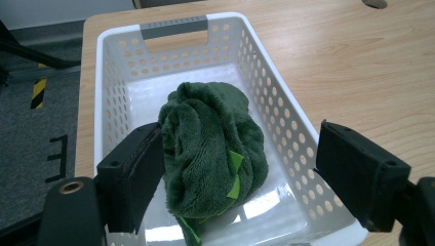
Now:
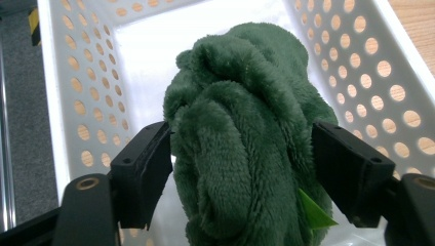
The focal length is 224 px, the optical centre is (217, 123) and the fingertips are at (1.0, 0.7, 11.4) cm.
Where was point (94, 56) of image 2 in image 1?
[116, 93]
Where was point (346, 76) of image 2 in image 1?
[274, 121]
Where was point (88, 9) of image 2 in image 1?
[116, 68]
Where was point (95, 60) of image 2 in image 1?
[117, 96]
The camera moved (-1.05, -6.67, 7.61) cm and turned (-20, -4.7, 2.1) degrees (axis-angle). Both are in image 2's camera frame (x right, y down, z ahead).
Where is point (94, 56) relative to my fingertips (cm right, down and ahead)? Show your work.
Match in image 1: (116, 93)
Lens distortion: small
With the camera's turn undone = (116, 93) rotated by (20, 4.7, -2.1) degrees = (125, 12)
Parallax in y = 12 − 56 = -44 px
Pixels from centre = 12 − 123 = -111 px
Depth = (focal length × move down − pixels from centre × move ahead) / parallax = (224 × (-6.67) − (-111) × 7.61) / (-44) = (-1494.08 − (-844.71)) / (-44) = -649.37 / (-44) = 14.8 cm
Right of the camera = (x − centre x) × depth / focal length = (94 − 217) × 14.8 / 224 = -8.1 cm
Down from the camera = (y − centre y) × depth / focal length = (56 − 123) × 14.8 / 224 = -4.4 cm
From the fingertips = (right, down, depth) − fingertips = (-8.1, -4.4, 14.8) − (1.0, 0.7, 11.4) = (-9.1, -5.1, 3.4) cm
Would the fingertips close on that exact spot? no
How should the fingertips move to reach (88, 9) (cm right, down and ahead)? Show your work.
Match in image 1: (116, 68)
Lens distortion: small
With the camera's turn undone = (116, 68) rotated by (20, 4.7, -2.1) degrees = (120, -19)
Parallax in x = 120 − 88 = 32 px
Pixels from centre = 120 − 217 = -97 px
Depth = (focal length × move right − pixels from centre × move ahead) / parallax = (224 × (-1.05) − (-97) × 7.61) / 32 = (-235.2 − (-738.17)) / 32 = 502.97 / 32 = 15.7 cm
Right of the camera ≈ -9.2 cm
Down from the camera ≈ -8.1 cm
From the fingertips = (right, down, depth) − fingertips = (-9.2, -8.1, 15.7) − (1.0, 0.7, 11.4) = (-10.2, -8.8, 4.3) cm
Would the fingertips close on that exact spot? no
